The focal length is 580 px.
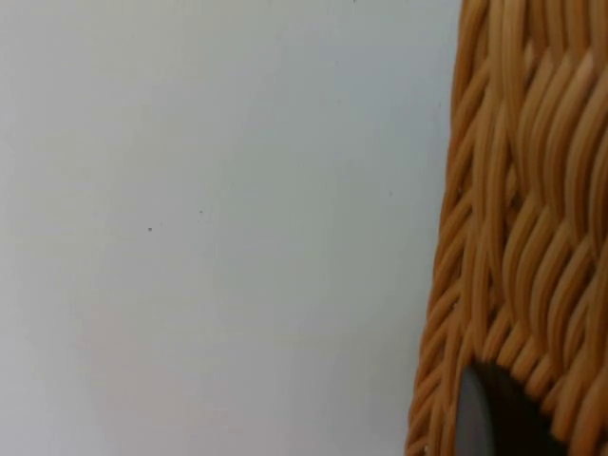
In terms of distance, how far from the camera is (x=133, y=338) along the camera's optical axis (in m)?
0.234

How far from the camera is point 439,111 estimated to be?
0.906 feet

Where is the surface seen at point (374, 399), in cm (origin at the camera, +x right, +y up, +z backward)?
(3.4, -8.1, -29.3)

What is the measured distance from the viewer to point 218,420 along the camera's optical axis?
258mm

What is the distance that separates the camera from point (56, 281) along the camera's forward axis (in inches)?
8.60

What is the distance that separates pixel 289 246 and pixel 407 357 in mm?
91

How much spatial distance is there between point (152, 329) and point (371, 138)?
0.126 m

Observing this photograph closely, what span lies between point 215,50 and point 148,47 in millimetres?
25

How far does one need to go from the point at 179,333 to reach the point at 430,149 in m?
0.144

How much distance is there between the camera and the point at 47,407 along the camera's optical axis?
22.6cm

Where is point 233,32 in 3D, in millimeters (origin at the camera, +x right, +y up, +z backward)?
(-29, 80, -229)

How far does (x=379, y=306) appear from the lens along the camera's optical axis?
28.3cm

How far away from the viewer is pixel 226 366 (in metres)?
0.254

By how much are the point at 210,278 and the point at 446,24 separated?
0.158 metres

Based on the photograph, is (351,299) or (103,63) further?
(351,299)

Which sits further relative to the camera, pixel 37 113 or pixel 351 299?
pixel 351 299

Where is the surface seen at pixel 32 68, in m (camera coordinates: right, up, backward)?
(-0.095, 0.058, -0.202)

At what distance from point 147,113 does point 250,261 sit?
0.240ft

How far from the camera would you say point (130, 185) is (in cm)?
22.3

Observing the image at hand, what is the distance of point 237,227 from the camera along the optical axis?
244 millimetres
